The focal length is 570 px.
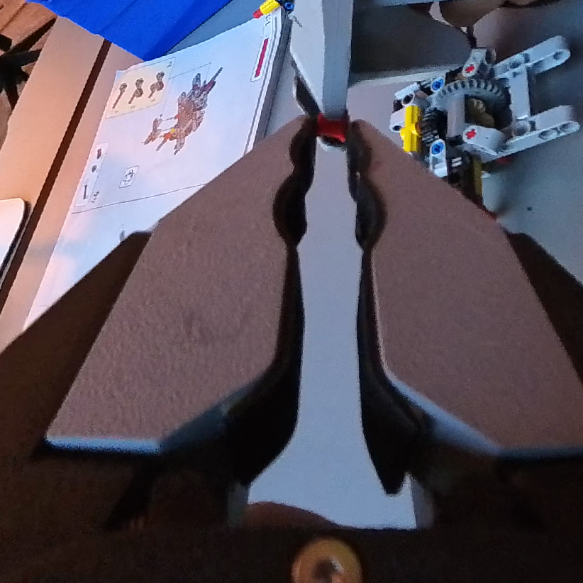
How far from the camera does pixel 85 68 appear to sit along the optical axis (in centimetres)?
55.8

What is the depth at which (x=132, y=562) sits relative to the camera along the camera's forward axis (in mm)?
58

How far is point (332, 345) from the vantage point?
0.255m

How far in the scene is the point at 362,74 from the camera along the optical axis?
174 millimetres

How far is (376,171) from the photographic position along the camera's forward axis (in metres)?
0.108

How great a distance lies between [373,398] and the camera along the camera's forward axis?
0.079 meters

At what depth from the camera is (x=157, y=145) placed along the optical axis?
40.0 centimetres

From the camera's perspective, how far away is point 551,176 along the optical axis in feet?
0.686

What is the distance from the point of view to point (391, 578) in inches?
2.18
